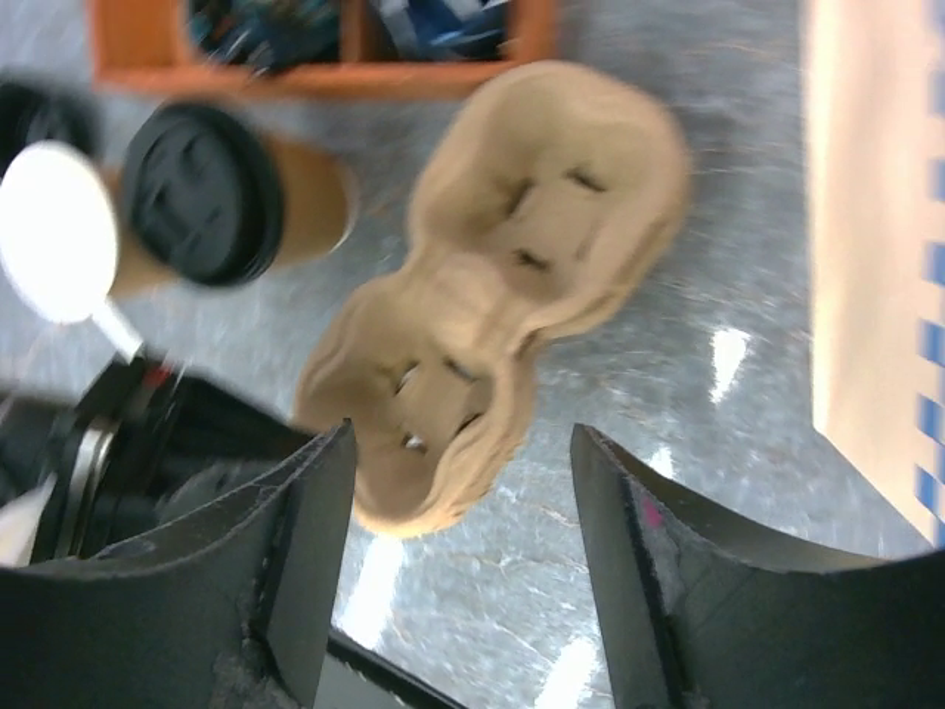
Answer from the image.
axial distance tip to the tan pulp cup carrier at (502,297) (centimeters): 9.3
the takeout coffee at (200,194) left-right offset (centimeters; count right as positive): -11.8
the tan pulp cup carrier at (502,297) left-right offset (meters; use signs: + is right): +0.016
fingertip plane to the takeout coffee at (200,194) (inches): 5.6
